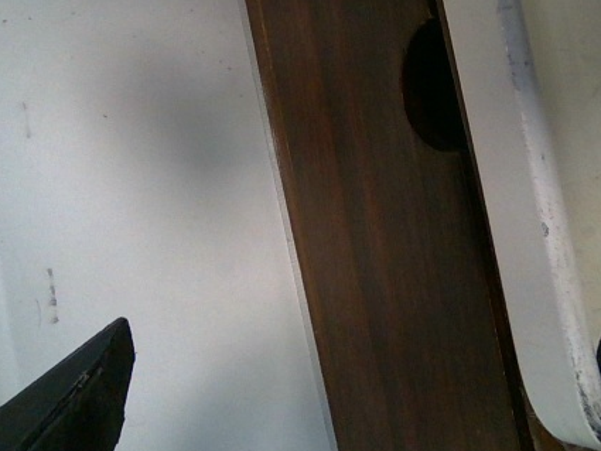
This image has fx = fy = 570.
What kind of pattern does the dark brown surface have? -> It has a streaky wood-grain pattern running along its length.
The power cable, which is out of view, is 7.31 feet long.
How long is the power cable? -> The power cable is 7.31 feet long.
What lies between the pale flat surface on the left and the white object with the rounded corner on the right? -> A dark brown wood-grain strip lies between them.
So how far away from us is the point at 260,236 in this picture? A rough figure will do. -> The camera is 26 cm from the point at 260,236.
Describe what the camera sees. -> A pale, slightly marked flat surface fills the left side, with a dark brown wood-grain strip running beside it. On the right is a scuffed white object with a rounded corner, and a black shape pokes in at the lower left.
